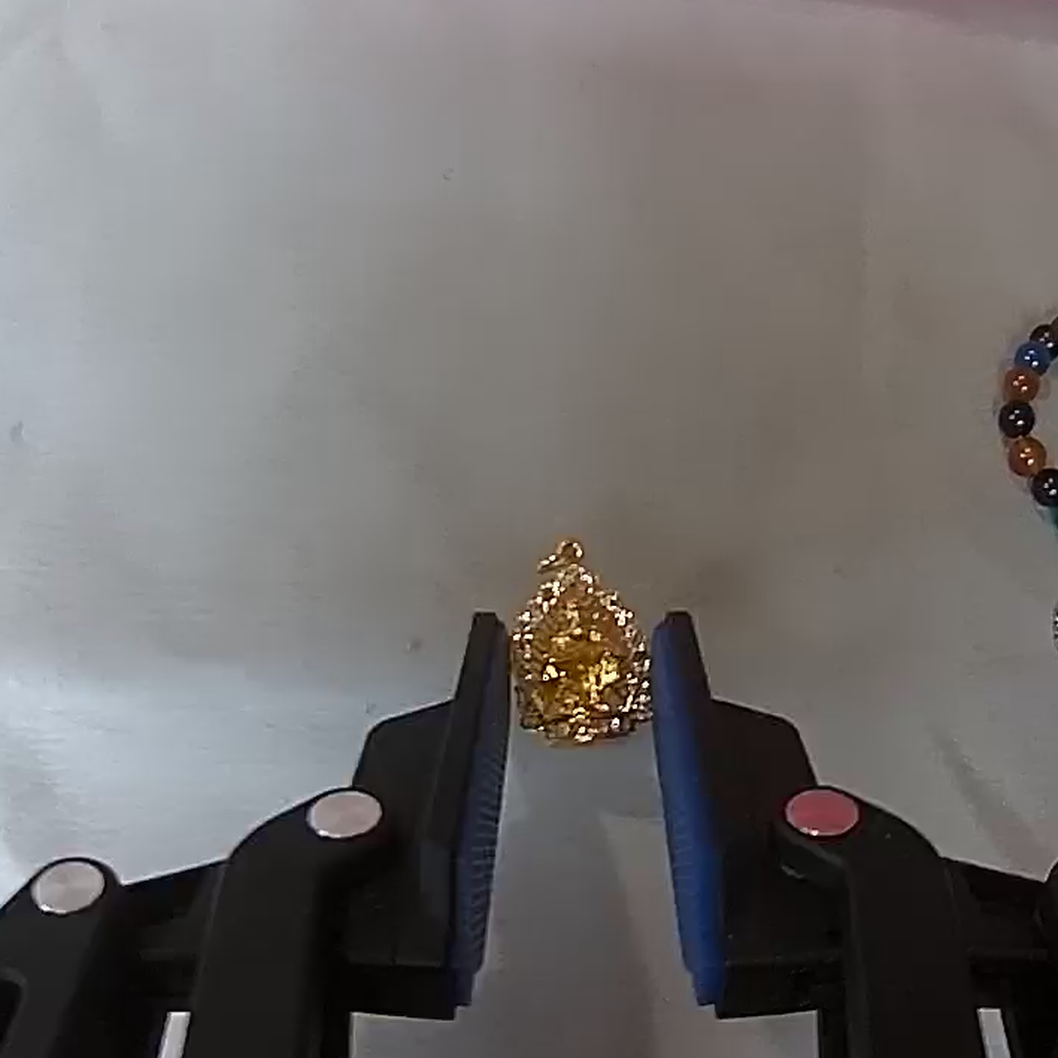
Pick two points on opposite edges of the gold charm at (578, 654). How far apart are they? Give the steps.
Actual size ~ 2.9 cm
Opposite edges: (564, 539), (589, 742)
Apparent size = sqrt((589 - 564)**2 + (742 - 539)**2) = 205 px
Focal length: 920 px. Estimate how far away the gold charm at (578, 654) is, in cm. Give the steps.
Distance = focal length * actual size / apparent size = 920 * 2.9 / 205 = 13.0 cm
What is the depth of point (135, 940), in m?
0.065
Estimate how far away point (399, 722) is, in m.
0.099
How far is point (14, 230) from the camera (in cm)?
15.0
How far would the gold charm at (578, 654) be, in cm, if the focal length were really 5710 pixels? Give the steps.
Distance = focal length * actual size / apparent size = 5710 * 2.9 / 205 = 80.8 cm
